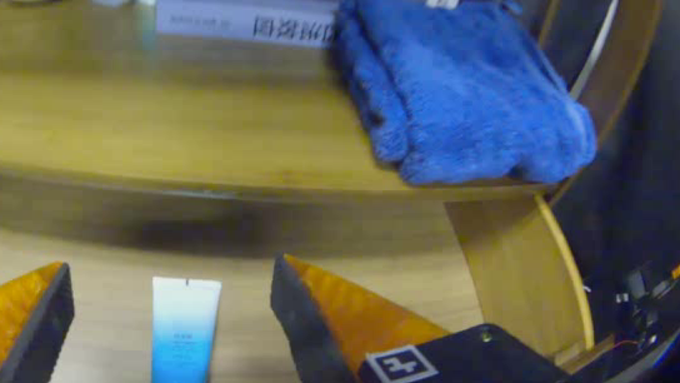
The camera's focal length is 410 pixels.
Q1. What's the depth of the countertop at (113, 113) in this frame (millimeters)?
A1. 218 millimetres

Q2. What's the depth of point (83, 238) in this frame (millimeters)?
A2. 278 millimetres

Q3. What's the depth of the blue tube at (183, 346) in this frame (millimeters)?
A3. 226 millimetres

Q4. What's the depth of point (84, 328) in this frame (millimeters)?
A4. 236 millimetres

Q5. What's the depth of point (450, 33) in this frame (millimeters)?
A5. 283 millimetres

